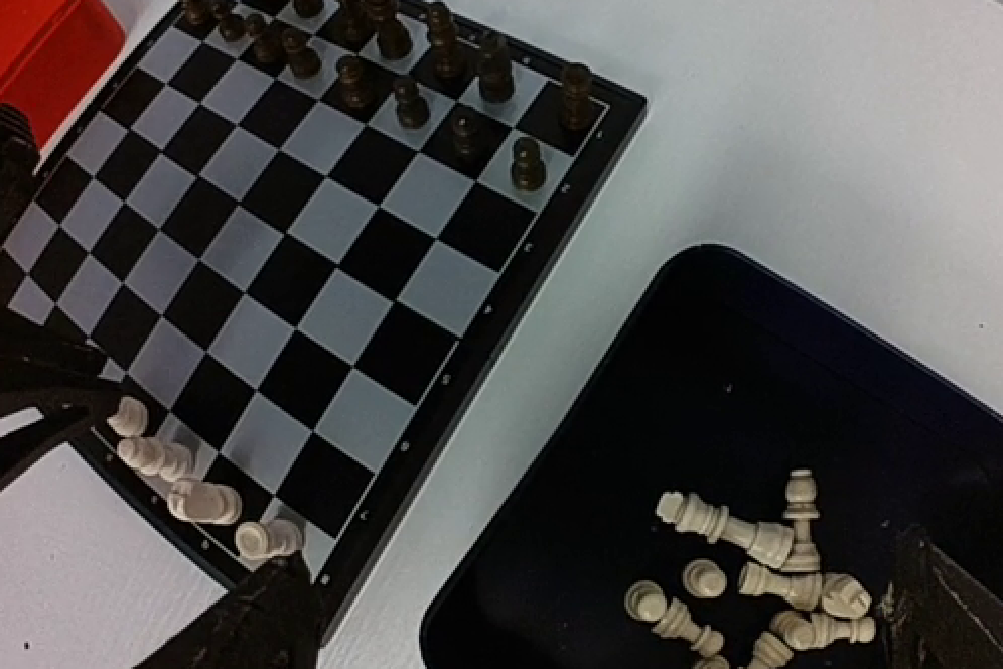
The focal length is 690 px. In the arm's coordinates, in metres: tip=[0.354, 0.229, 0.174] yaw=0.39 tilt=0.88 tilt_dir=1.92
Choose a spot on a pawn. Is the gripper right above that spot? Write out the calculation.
Pawn: pixel (411, 107)
Spot straight below the gripper: (584, 561)
Gap right in the image ≈ -0.077 m
Gap up in the image ≈ 0.193 m
Image right, in the arm's axes = (cos(yaw), sin(yaw)) = (cos(0.39), sin(0.39)) = (0.925, 0.380)
Image up, in the arm's axes = (-sin(yaw), cos(yaw)) = (-0.380, 0.925)
Move = gap right × image right + gap up × image up = -0.077 × (0.925, 0.380) + 0.193 × (-0.380, 0.925) = (-0.145, 0.149) m
Goal = tip + move = (0.354, 0.229) + (-0.145, 0.149) = (0.209, 0.378) m
Distance to move = √((-0.145)² + 0.149²) = 0.208 m
Lined up (within 0.02 m)? 0.208 ≥ 0.02, so no
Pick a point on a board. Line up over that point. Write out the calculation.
Board: pixel (291, 269)
Spot straight below the gripper: (584, 561)
Gap right in the image ≈ -0.128 m
Gap up in the image ≈ 0.118 m
Image right, in the arm's axes = (cos(yaw), sin(yaw)) = (cos(0.39), sin(0.39)) = (0.925, 0.380)
Image up, in the arm's axes = (-sin(yaw), cos(yaw)) = (-0.380, 0.925)
Move = gap right × image right + gap up × image up = -0.128 × (0.925, 0.380) + 0.118 × (-0.380, 0.925) = (-0.163, 0.061) m
Goal = tip + move = (0.354, 0.229) + (-0.163, 0.061) = (0.191, 0.290) m
Distance to move = √((-0.163)² + 0.061²) = 0.174 m
Lined up before the move (within 0.02 m)? 0.174 ≥ 0.02, so no
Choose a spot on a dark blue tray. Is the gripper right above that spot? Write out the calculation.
Dark blue tray: pixel (734, 379)
Spot straight below the gripper: (584, 561)
Gap right in the image ≈ 0.064 m
Gap up in the image ≈ 0.073 m
Image right, in the arm's axes = (cos(yaw), sin(yaw)) = (cos(0.39), sin(0.39)) = (0.925, 0.380)
Image up, in the arm's axes = (-sin(yaw), cos(yaw)) = (-0.380, 0.925)
Move = gap right × image right + gap up × image up = 0.064 × (0.925, 0.380) + 0.073 × (-0.380, 0.925) = (0.031, 0.092) m
Goal = tip + move = (0.354, 0.229) + (0.031, 0.092) = (0.385, 0.321) m
Distance to move = √(0.031² + 0.092²) = 0.097 m
Lined up (within 0.02 m)? 0.097 ≥ 0.02, so no
